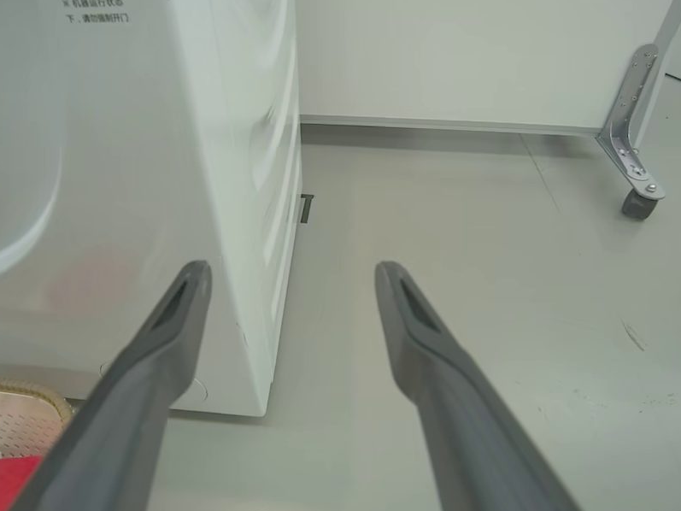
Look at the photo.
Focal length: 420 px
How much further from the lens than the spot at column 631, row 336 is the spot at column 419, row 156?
11.2 inches
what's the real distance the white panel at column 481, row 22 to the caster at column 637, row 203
14.8 inches
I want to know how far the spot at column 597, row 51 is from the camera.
27.8 inches
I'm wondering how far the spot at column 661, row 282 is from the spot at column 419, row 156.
16.9 inches
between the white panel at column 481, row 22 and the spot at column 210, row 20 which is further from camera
the white panel at column 481, row 22
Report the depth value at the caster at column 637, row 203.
28.7 inches
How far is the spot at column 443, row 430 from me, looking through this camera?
2.9 inches
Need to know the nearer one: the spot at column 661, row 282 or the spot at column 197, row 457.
the spot at column 197, row 457
